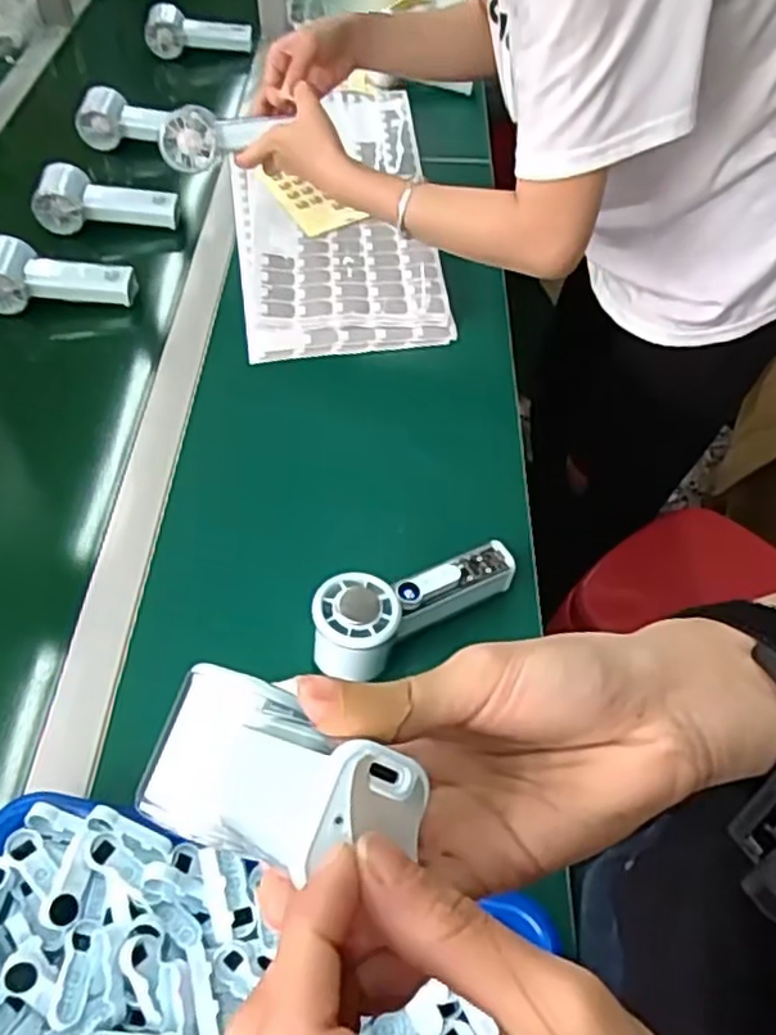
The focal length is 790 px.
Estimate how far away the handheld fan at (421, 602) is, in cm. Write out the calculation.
Opposite edges: (311, 621), (514, 576)
Physical span ~ 14.2 cm
Span in pixels = sqrt((514 - 311)**2 + (621 - 576)**2) = 208 px
Distance = focal length * physical span / span in pixels = 790 * 14.2 / 208 = 53.9 cm
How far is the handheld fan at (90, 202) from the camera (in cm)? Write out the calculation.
Opposite edges: (34, 190), (176, 228)
Physical span ~ 16.4 cm
Span in pixels = sqrt((176 - 34)**2 + (228 - 190)**2) = 147 px
Distance = focal length * physical span / span in pixels = 790 * 16.4 / 147 = 88.1 cm
